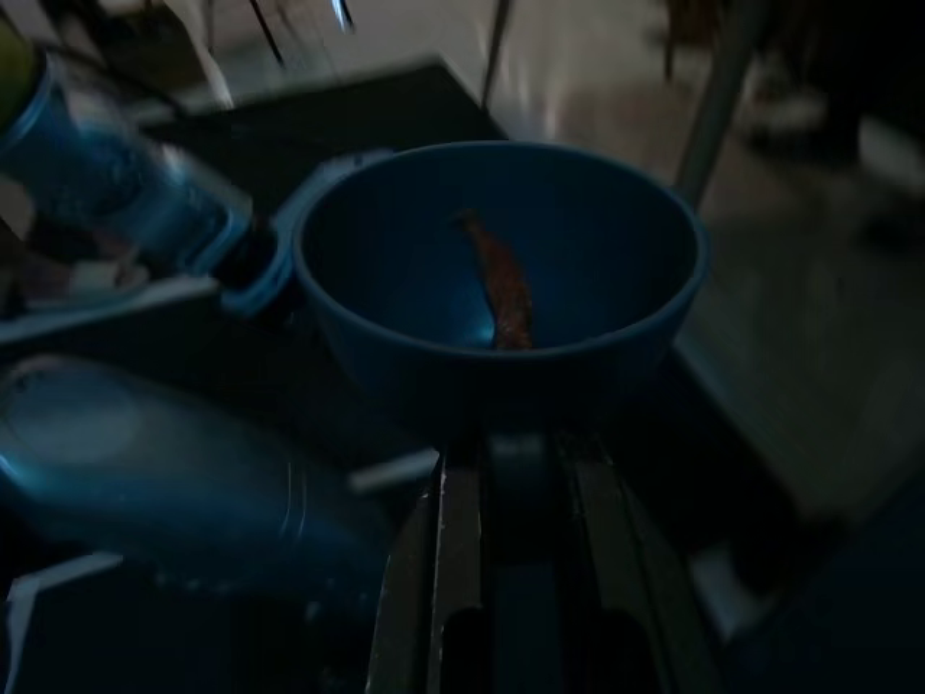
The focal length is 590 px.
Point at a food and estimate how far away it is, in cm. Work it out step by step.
Pixel: (506, 281)
Endpoints: (484, 283), (522, 273)
Span in the image = √((522 − 484)² + (283 − 273)²) = 39 px
Physical span ≈ 1.0 cm
Distance = focal length × physical span ÷ span in the image = 590 × 1.0 ÷ 39 = 15.1 cm
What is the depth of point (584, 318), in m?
0.175
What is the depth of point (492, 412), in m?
0.106
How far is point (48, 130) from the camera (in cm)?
30.3
